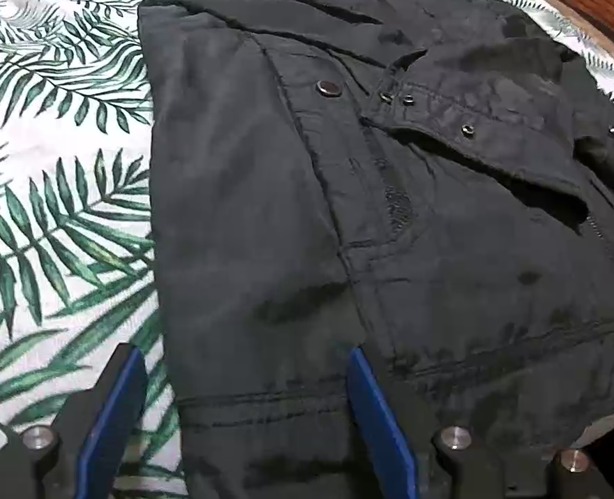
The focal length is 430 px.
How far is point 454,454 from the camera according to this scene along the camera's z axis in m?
0.07

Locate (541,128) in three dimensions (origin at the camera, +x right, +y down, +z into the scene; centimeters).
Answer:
(15.8, -7.8, 24.8)

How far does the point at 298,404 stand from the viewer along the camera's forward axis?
11.4cm

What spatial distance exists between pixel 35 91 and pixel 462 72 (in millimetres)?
275

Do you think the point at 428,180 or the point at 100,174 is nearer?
the point at 100,174

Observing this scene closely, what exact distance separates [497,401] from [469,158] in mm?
126

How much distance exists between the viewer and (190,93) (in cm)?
17.8

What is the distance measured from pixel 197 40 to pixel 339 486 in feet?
0.80

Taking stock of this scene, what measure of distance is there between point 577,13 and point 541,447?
102.1cm

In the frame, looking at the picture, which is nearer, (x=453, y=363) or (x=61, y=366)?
(x=61, y=366)

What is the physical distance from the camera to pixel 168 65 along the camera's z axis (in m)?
0.20

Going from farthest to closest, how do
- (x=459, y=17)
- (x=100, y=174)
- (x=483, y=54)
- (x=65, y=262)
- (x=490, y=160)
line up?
(x=459, y=17)
(x=483, y=54)
(x=490, y=160)
(x=100, y=174)
(x=65, y=262)

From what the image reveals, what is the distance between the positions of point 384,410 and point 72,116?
203 mm

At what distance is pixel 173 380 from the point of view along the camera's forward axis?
0.373 feet

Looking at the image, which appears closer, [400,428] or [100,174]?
[400,428]

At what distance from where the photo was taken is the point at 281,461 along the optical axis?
0.10 meters

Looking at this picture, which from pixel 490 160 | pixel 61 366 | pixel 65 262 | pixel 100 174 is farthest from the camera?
pixel 490 160

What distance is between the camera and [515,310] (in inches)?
6.16

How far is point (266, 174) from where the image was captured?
15.7cm

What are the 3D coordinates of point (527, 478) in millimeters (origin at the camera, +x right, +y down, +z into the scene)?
(47, 46, 70)

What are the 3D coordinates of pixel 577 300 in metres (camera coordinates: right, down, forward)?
(0.129, 0.024, 0.173)

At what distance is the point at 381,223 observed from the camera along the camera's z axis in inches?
6.52

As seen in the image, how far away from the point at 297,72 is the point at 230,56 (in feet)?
0.13
